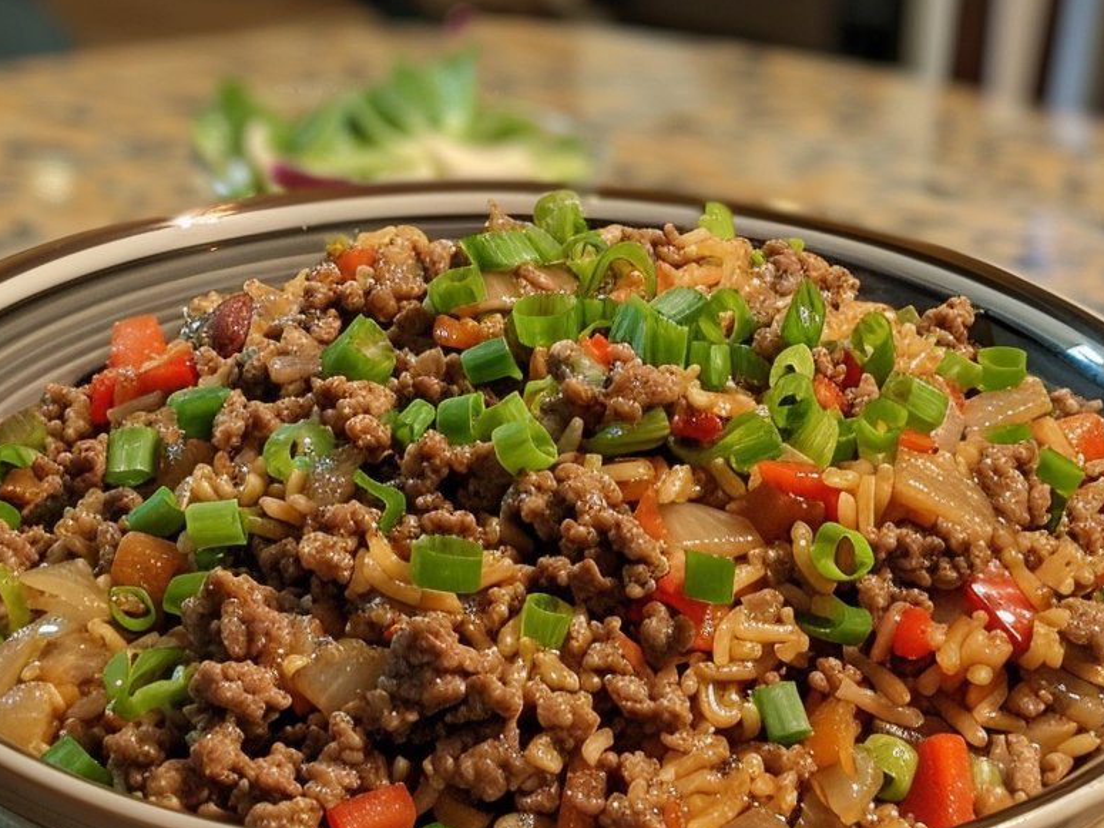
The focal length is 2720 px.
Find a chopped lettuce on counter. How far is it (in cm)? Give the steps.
Pixel: (381, 136)
Endpoints: (193, 140), (579, 136)
Span in the image = √((579 - 193)² + (140 - 136)²) = 386 px
Physical span ≈ 12.7 cm
Depth = focal length · physical span / span in the image = 2720 · 12.7 / 386 = 89.5 cm
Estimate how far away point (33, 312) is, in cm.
62.5
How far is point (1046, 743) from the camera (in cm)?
54.8
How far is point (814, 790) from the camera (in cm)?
53.5
